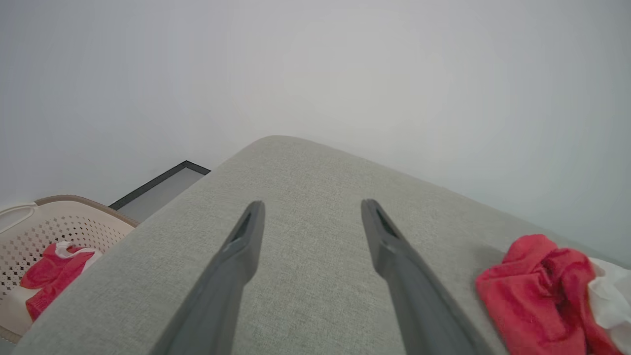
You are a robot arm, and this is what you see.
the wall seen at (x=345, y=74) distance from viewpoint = 57 cm
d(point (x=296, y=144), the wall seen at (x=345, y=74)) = 23 cm
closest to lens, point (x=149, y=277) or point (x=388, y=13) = point (x=149, y=277)
